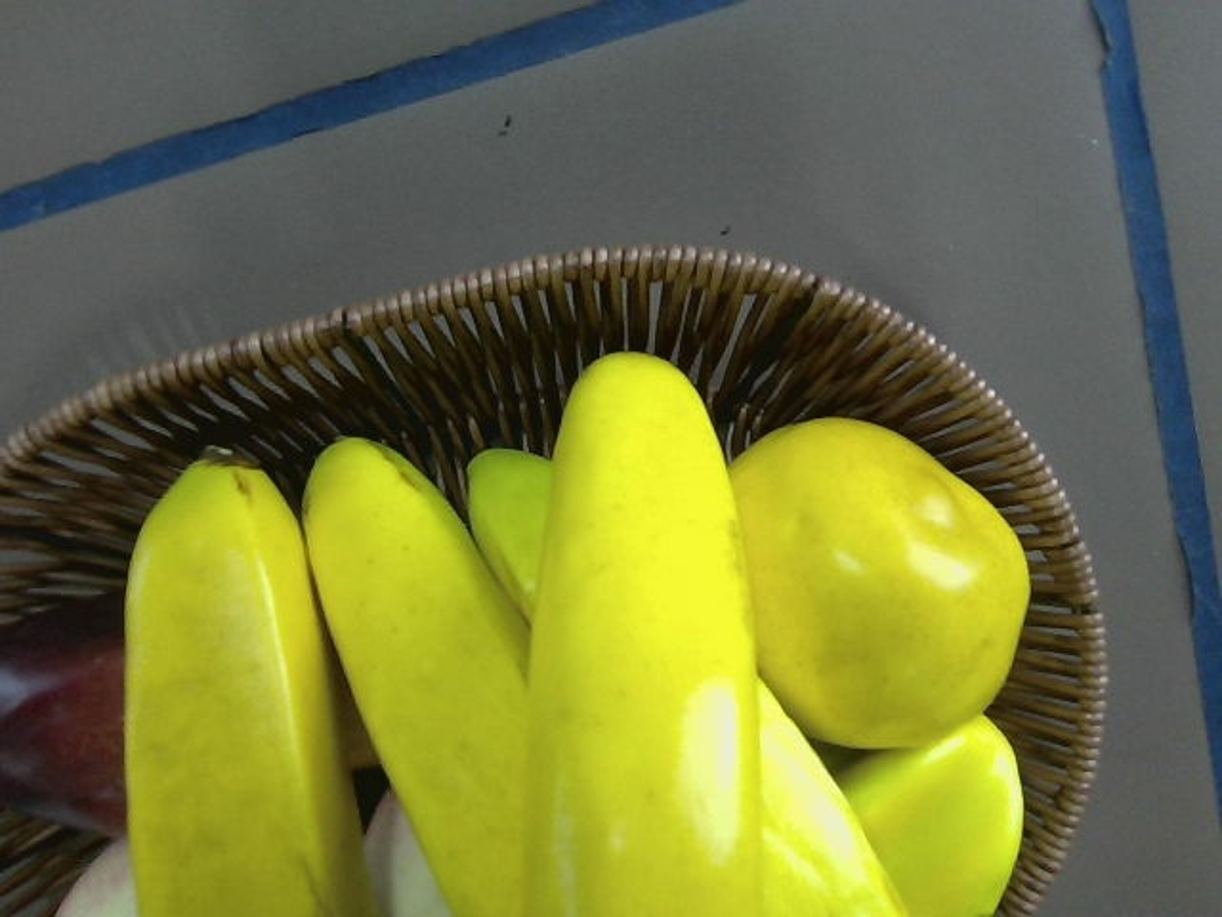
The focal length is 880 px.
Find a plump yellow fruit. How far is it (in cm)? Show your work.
Pixel: (888, 574)
Edges: (864, 422), (912, 743)
Span in the image = √((912 - 864)² + (743 - 422)²) = 325 px
Physical span ≈ 7.1 cm
Depth = focal length × physical span / span in the image = 880 × 7.1 / 325 = 19.2 cm
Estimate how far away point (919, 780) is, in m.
0.201
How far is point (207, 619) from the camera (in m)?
0.176
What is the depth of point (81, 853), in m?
0.258
